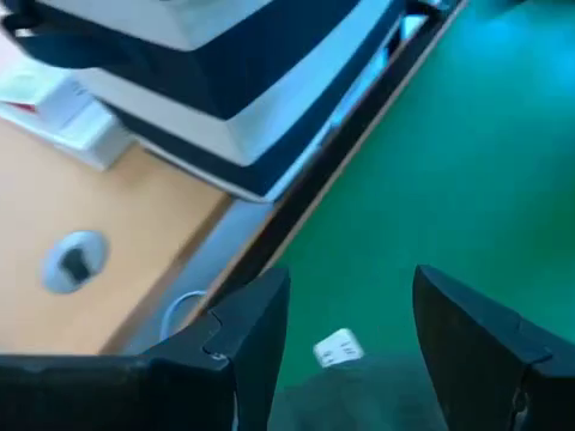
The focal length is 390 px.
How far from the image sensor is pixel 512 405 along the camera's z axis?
0.193 ft

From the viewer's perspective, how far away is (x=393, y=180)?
0.441 metres

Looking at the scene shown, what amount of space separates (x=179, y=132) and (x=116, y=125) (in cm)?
18.6

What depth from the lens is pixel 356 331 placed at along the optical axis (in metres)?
0.362

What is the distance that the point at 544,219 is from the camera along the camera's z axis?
1.240ft

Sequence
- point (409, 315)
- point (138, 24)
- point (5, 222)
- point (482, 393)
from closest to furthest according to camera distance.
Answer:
point (482, 393) < point (138, 24) < point (409, 315) < point (5, 222)

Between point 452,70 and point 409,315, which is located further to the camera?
point 452,70

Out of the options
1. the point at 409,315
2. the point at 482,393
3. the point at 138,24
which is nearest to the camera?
the point at 482,393

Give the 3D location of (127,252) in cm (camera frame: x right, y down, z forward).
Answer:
(-17.8, 4.1, 44.2)

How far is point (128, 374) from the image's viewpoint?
36 mm

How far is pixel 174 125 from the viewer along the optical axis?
1.190ft

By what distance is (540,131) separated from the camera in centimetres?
43.3

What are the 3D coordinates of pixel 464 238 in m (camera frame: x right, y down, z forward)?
(0.181, 0.024, 0.387)

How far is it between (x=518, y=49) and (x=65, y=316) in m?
0.641

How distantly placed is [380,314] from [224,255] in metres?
0.179

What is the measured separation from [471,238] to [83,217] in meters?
0.448

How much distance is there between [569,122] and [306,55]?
332 mm

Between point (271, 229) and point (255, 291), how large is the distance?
0.348 metres

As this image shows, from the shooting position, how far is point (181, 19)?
8.17 inches

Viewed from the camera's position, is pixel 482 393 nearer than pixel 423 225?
Yes

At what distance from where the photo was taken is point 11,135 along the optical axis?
601 mm

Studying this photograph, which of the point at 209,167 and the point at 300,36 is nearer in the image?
the point at 300,36

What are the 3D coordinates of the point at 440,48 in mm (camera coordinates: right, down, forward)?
(216, -236, 536)
